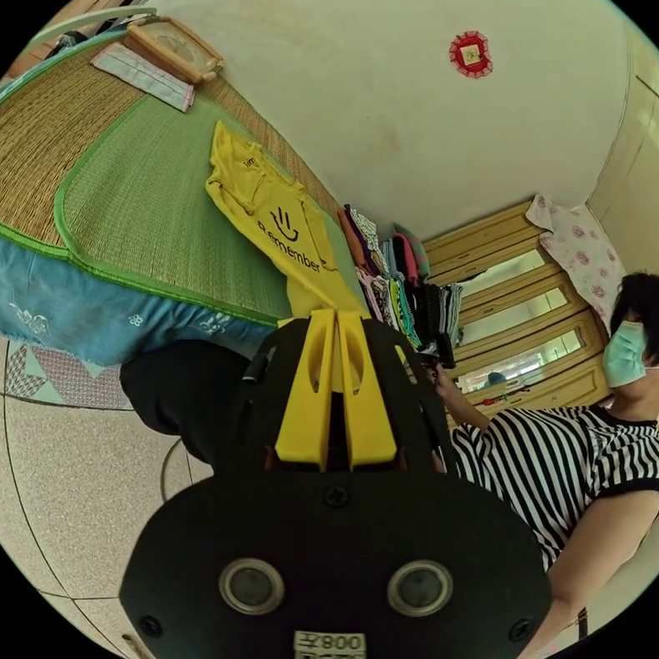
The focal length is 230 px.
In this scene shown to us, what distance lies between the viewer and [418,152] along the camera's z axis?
1.25 m

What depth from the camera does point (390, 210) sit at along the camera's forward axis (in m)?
1.78

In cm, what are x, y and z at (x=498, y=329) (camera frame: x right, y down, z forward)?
(154.7, 1.2, 180.5)

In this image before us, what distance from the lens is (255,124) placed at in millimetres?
803

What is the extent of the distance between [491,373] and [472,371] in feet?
0.60

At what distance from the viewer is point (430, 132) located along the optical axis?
1095mm

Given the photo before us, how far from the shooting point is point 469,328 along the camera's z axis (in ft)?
6.41

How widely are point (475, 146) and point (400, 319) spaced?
4.724 ft

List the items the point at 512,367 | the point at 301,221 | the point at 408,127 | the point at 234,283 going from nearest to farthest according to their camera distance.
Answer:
1. the point at 234,283
2. the point at 301,221
3. the point at 408,127
4. the point at 512,367

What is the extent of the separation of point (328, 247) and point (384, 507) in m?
1.10

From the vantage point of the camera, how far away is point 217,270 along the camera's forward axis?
441 mm

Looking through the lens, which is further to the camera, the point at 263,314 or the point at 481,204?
the point at 481,204

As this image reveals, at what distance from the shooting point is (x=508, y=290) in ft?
5.81

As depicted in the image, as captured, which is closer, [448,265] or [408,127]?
[408,127]

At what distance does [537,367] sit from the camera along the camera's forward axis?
1559 mm

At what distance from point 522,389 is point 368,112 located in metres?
2.37

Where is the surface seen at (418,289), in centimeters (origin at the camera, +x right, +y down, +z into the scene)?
(71.6, -31.5, 178.9)

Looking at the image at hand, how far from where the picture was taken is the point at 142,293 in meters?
0.30

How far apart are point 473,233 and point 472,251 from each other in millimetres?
223

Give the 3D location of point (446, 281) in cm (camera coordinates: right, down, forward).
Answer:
(113.5, -45.6, 206.8)

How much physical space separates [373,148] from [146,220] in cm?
144.7

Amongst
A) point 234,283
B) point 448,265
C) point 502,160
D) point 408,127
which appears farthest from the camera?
point 448,265

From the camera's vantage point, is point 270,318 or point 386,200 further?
point 386,200
